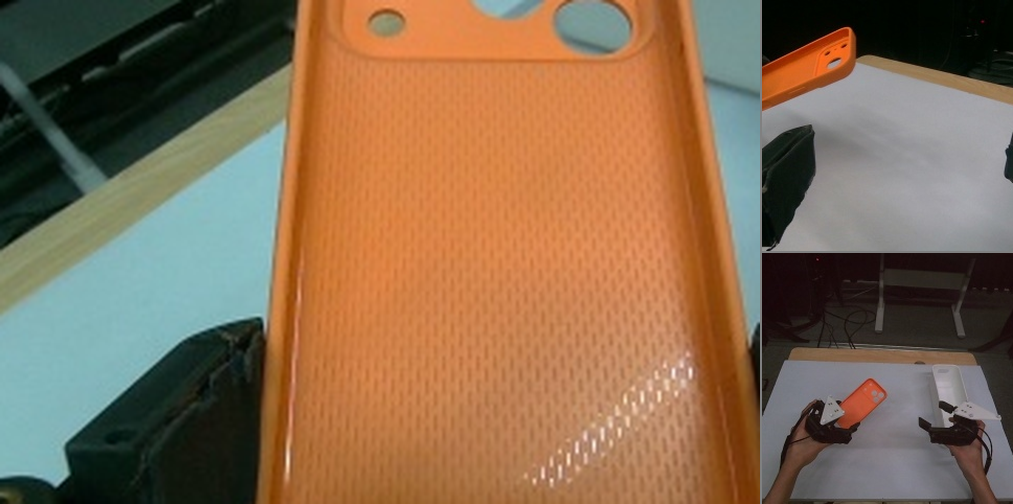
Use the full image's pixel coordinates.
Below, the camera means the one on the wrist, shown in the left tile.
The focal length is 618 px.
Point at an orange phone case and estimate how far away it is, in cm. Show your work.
Location: (506, 349)
Edges: (271, 323), (741, 323)
Size in pixels = 741 - 271 = 470 px
Actual size: about 7.0 cm
Distance = focal length * actual size / size in pixels = 618 * 7.0 / 470 = 9.2 cm
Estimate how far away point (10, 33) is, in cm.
133.0
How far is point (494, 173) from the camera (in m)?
0.107
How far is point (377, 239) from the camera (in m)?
0.103
